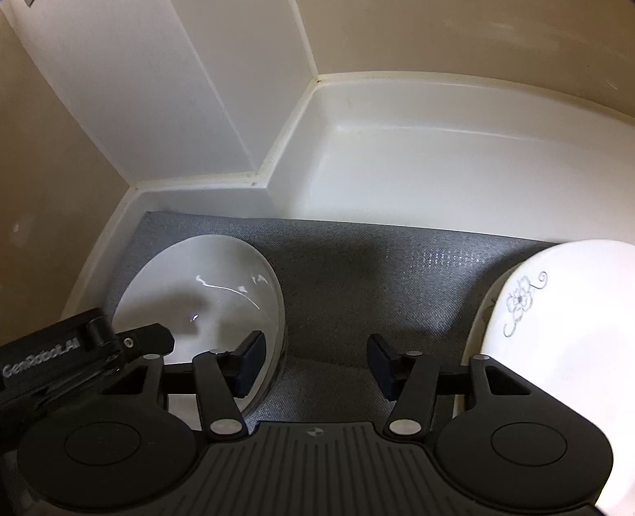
Query: Point to the flowered plate, then give the depth in cm. If something is missing from the image, reply "N/A".
Result: (563, 341), 13.5 centimeters
